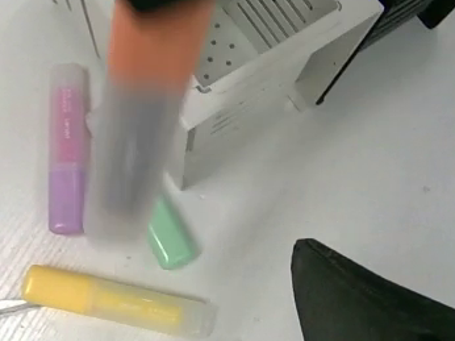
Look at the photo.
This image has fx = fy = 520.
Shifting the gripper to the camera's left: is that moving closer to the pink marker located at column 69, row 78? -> yes
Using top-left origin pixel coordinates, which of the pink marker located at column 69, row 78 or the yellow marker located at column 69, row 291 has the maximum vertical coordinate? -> the yellow marker
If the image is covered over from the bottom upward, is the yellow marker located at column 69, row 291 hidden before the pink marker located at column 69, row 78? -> yes
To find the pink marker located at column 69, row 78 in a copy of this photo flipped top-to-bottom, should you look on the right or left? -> left
